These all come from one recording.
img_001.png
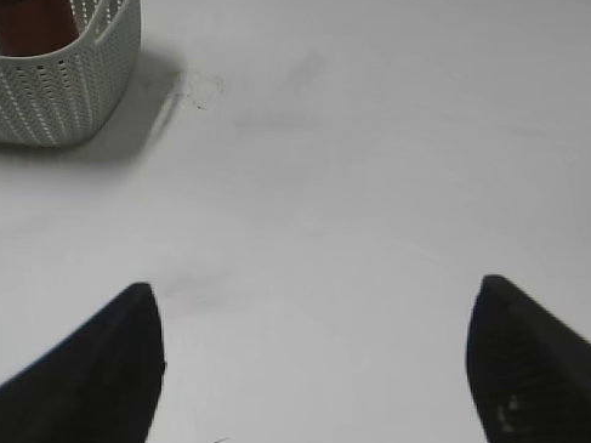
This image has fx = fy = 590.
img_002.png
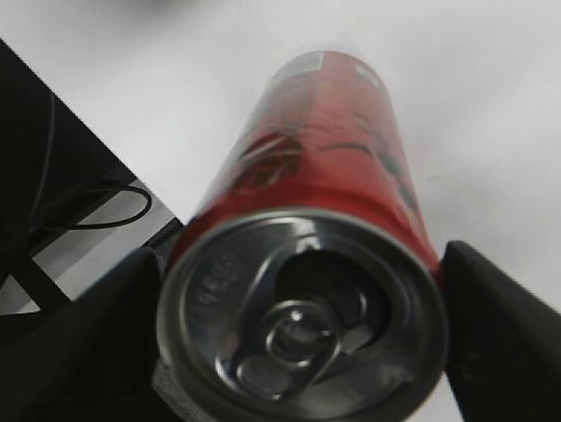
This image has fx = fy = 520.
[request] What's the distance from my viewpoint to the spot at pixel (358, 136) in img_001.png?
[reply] 43.7 centimeters
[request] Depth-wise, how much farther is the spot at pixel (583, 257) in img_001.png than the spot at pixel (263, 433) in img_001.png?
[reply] 6.6 centimeters
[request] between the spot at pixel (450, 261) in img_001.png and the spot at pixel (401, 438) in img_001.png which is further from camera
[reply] the spot at pixel (450, 261) in img_001.png
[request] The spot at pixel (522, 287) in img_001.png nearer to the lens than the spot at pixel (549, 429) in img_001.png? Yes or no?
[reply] no
